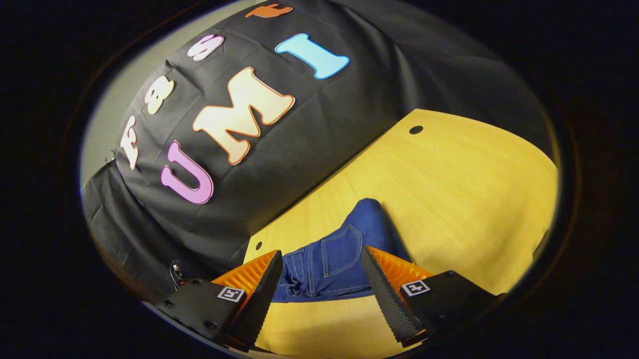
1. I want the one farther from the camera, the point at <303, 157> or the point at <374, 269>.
the point at <303, 157>
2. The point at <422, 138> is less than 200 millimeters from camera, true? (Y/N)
N
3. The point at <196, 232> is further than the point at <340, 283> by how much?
362 millimeters
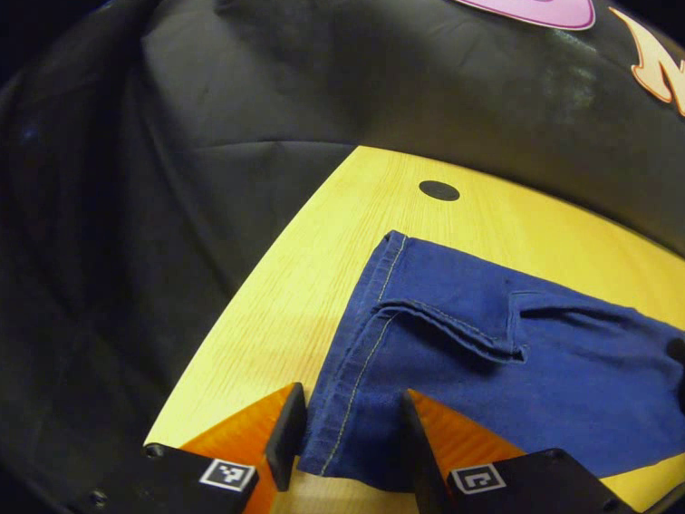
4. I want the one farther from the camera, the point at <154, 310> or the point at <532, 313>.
the point at <154, 310>
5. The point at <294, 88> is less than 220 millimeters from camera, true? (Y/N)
N
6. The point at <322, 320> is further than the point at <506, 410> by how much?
62 millimeters
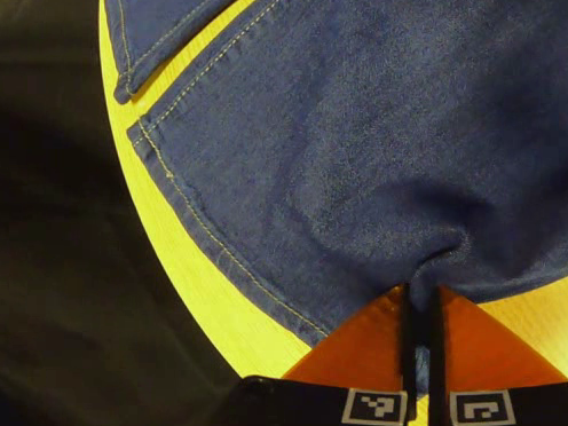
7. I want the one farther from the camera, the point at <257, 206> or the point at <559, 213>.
the point at <257, 206>
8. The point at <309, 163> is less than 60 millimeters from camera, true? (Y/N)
N
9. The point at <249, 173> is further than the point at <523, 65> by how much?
70 millimeters
